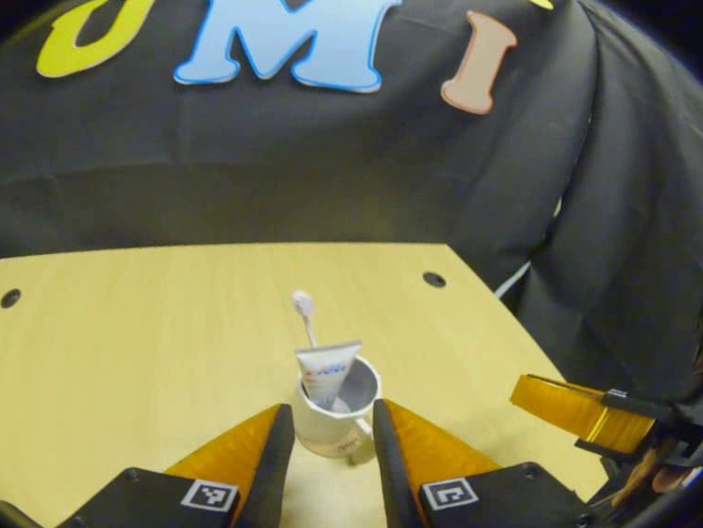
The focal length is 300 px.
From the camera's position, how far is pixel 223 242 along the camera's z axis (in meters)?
0.578

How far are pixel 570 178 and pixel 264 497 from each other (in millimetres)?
1005

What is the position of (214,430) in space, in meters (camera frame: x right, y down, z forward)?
(-0.151, 0.210, 0.256)

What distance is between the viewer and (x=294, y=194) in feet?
1.849

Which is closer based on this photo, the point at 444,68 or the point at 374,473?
the point at 374,473

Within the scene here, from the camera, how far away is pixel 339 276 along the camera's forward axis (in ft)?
1.858

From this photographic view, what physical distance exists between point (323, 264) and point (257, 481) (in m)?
0.530

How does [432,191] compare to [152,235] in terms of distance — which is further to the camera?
[432,191]

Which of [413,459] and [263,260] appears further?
[263,260]

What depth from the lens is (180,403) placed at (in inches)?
10.68

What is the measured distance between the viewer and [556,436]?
30.8 cm

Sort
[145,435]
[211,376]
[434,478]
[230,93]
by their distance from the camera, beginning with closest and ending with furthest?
1. [434,478]
2. [145,435]
3. [211,376]
4. [230,93]

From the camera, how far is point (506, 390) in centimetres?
39.2

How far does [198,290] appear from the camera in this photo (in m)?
0.446

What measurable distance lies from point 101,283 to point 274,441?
0.513 meters

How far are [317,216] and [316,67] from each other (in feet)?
1.128

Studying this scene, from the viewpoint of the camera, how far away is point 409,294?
0.560m

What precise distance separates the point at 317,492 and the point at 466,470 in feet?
0.837

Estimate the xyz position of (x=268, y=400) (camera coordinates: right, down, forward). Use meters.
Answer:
(-0.100, 0.188, 0.314)

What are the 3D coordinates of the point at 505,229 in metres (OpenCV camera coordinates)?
(0.436, -0.115, 0.754)

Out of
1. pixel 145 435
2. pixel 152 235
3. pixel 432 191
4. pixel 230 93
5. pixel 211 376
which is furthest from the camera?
pixel 432 191

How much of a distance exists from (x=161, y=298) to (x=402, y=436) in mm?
449

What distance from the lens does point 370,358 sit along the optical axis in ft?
1.345
